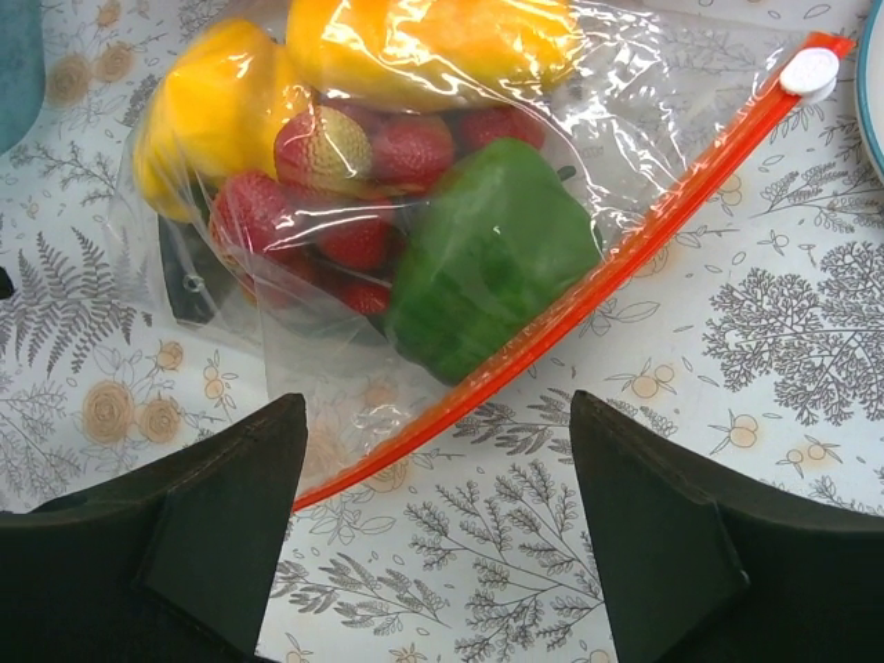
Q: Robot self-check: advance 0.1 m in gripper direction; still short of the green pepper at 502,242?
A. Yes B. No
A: B
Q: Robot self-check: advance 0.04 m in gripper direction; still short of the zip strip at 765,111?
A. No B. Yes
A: B
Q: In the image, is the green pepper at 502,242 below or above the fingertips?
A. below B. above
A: B
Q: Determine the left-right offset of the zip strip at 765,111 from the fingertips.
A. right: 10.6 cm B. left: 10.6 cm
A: A
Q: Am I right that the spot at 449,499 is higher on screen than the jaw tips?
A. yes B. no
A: B
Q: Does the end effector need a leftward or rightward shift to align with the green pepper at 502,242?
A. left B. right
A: B
